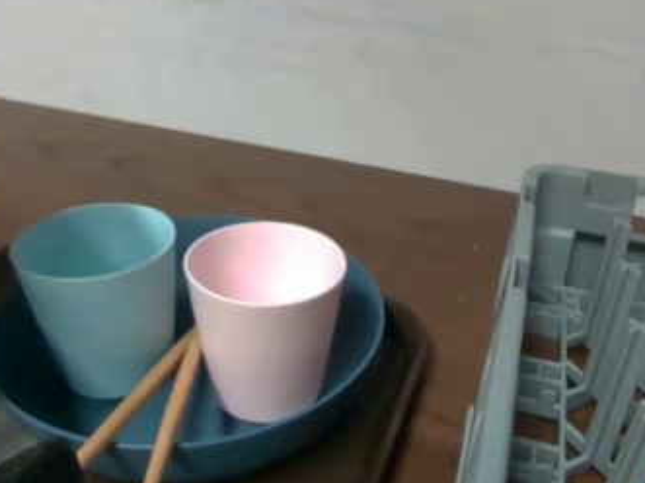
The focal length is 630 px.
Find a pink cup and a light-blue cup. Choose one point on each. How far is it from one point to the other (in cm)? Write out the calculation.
Pink cup: at (265, 265), depth ≈ 32.7 cm
Light-blue cup: at (96, 254), depth ≈ 33.3 cm
Offset in the image plane ≈ 9.1 cm
Depth offset = 33.3 − 32.7 = 0.6 cm
Total distance = √(offset in the image plane² + depth offset²) = √(9.1² + 0.6²) = 9.1 cm
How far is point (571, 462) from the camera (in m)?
0.298
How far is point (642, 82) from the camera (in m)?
0.525
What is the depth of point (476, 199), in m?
0.583
